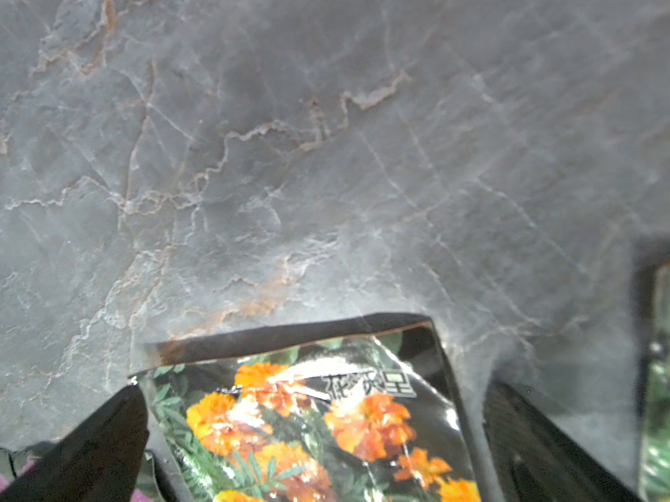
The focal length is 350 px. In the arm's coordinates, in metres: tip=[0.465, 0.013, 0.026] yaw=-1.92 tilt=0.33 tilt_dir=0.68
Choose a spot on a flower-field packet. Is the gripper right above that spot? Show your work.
Flower-field packet: pixel (313, 428)
Going straight down, the gripper lands at: (332, 366)
Offset right in the picture ~ -0.007 m
Offset up in the picture ~ -0.026 m
Picture right, in the arm's axes = (cos(yaw), sin(yaw)) = (cos(-1.92), sin(-1.92)) = (-0.342, -0.940)
Picture up, in the arm's axes = (-sin(yaw), cos(yaw)) = (0.940, -0.342)
Move = offset right * picture right + offset up * picture up = -0.007 * (-0.342, -0.940) + (-0.026) * (0.940, -0.342) = (-0.022, 0.015) m
Target = tip + move = (0.465, 0.013) + (-0.022, 0.015) = (0.443, 0.028) m
Length of the move = sqrt((-0.022)**2 + 0.015**2) = 0.027 m
Lined up (within 0.02 m)? 0.027 >= 0.02, so no
